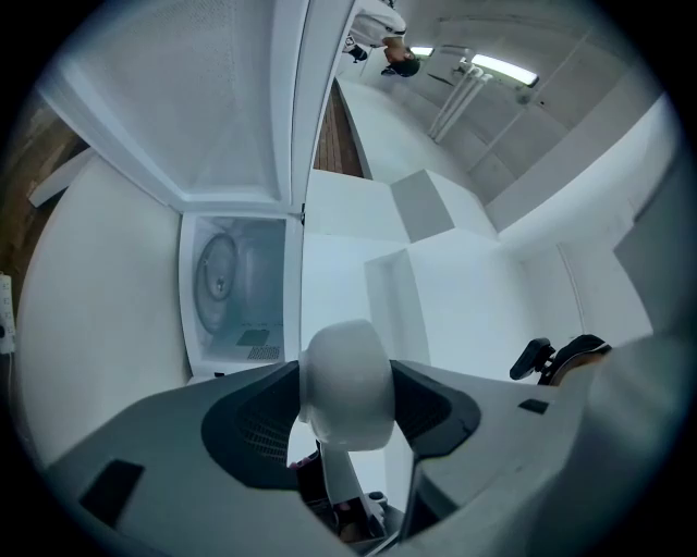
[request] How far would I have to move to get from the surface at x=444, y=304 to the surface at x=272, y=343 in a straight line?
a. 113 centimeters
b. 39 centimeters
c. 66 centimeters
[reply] c. 66 centimeters
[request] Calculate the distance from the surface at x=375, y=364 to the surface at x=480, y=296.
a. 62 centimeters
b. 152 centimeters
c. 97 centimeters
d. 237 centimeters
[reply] c. 97 centimeters
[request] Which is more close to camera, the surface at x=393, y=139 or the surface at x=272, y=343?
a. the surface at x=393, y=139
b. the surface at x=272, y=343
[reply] b. the surface at x=272, y=343
